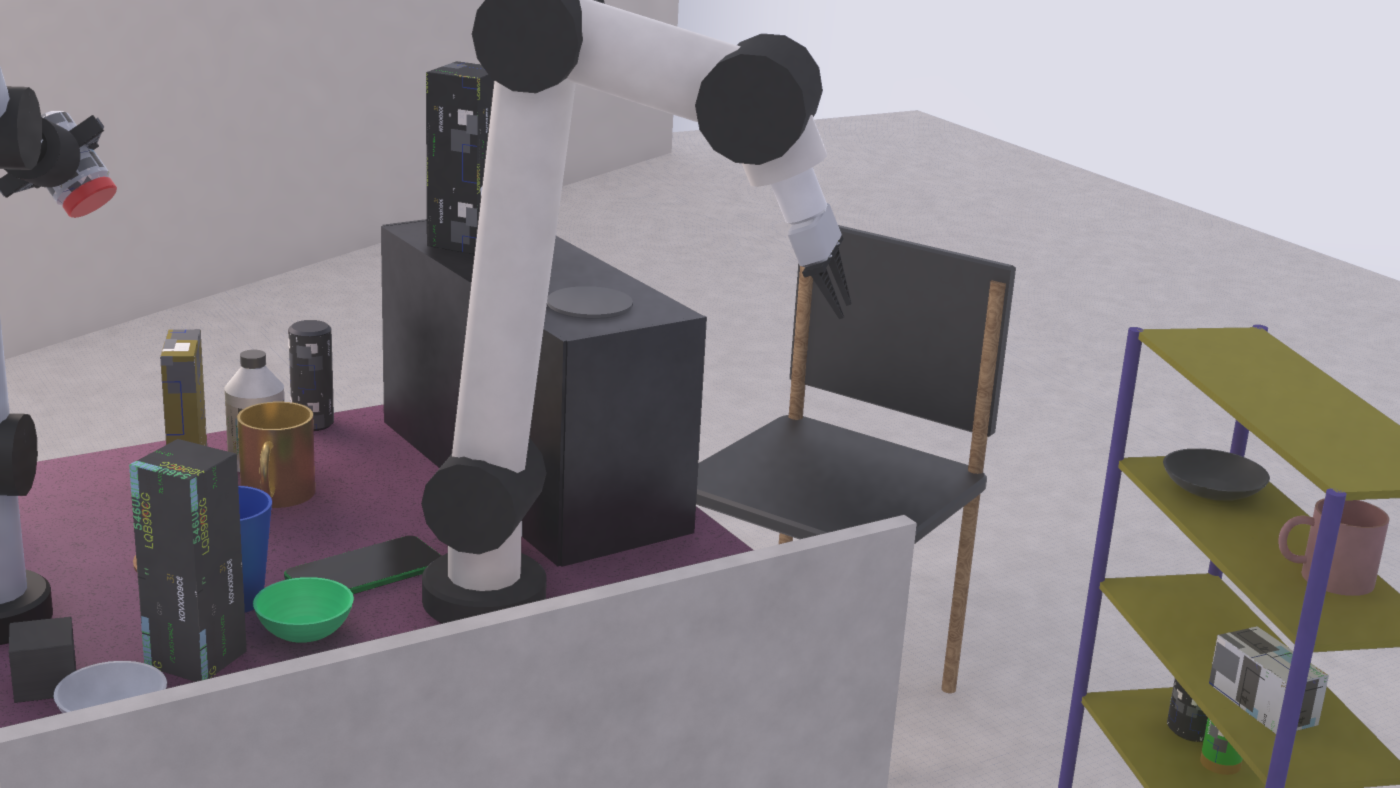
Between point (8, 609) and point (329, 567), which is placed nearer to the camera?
point (8, 609)

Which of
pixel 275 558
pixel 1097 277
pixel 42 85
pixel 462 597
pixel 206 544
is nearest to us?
pixel 206 544

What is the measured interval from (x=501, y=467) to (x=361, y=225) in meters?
4.073

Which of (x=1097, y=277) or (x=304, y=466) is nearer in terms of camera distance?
(x=304, y=466)

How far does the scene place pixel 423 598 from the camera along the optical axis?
180.3 centimetres

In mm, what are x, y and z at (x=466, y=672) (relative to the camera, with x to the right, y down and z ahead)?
(-200, 239, 1499)

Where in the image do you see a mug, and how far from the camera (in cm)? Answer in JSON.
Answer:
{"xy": [278, 451], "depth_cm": 198.5}

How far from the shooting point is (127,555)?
6.187 ft

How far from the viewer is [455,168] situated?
2042 millimetres

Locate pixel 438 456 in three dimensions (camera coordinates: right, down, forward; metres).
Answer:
(-0.319, 0.076, 2.131)

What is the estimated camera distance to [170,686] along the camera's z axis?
5.414ft

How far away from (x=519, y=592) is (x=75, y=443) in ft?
8.925

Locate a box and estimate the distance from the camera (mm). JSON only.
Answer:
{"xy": [189, 559], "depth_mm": 1609}

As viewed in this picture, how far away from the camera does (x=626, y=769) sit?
1.636m

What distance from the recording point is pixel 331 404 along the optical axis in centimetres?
222.0

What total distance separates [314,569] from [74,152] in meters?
0.513

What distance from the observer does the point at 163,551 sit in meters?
1.619

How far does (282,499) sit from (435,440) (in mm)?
209

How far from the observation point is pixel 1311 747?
7.026 ft
